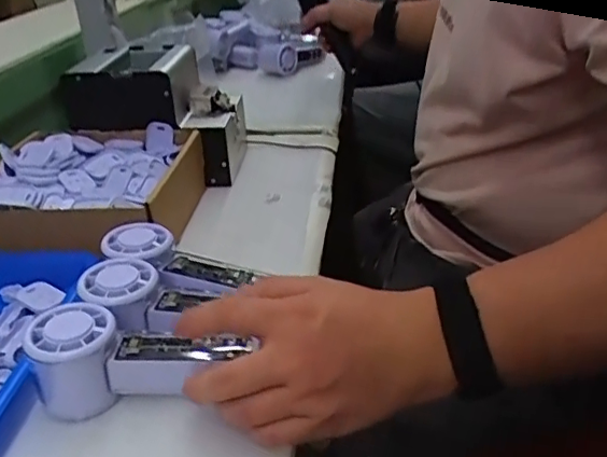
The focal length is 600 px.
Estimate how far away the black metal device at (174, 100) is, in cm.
76.3
